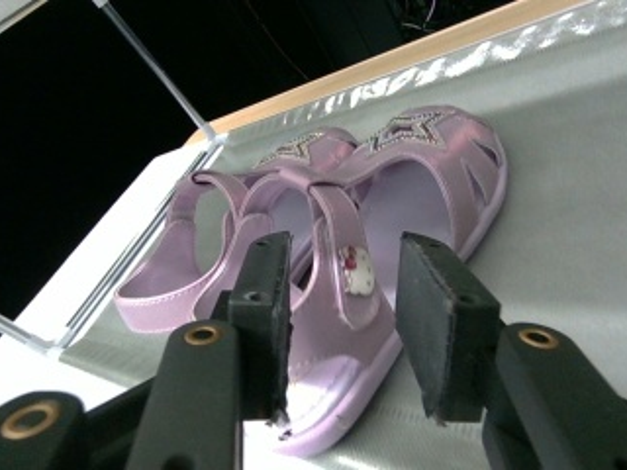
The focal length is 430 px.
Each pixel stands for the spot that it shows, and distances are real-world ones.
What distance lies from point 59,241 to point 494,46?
1.028 metres

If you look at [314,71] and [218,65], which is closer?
[218,65]

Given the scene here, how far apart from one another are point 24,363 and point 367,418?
350 millimetres

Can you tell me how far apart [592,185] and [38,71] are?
1.110 meters

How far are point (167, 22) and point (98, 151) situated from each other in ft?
1.411

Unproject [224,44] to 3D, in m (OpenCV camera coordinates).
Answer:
(-0.275, -0.589, 1.300)

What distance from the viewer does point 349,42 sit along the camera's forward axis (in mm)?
1347

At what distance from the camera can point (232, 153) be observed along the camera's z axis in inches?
16.01

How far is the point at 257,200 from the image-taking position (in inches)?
6.99

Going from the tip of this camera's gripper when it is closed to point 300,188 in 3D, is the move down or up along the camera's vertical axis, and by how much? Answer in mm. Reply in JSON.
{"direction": "up", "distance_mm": 23}

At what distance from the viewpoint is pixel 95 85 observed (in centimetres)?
101.3

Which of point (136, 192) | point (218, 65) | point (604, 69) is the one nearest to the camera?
point (604, 69)

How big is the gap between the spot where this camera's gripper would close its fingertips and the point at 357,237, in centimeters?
3.0

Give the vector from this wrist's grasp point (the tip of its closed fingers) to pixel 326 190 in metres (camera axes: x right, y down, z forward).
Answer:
(-0.002, -0.022, 0.037)

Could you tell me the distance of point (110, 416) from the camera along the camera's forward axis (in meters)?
0.060

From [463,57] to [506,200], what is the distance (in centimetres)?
13.8

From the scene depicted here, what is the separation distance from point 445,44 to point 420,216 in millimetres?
179

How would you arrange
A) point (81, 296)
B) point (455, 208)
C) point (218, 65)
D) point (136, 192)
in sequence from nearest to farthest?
point (455, 208) → point (81, 296) → point (136, 192) → point (218, 65)

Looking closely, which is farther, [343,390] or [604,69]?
[604,69]

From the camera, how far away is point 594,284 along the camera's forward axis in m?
0.142

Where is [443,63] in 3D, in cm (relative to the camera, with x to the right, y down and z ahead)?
(8.8, -11.6, 28.8)

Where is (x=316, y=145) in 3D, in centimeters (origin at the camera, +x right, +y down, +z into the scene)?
(0.2, -5.0, 24.1)

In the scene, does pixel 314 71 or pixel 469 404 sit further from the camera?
pixel 314 71

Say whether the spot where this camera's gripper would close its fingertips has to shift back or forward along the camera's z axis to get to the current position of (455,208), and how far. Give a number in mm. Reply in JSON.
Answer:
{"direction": "forward", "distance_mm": 52}

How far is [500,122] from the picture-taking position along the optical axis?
0.220m

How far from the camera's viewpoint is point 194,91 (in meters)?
1.245

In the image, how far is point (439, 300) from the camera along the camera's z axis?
74 mm
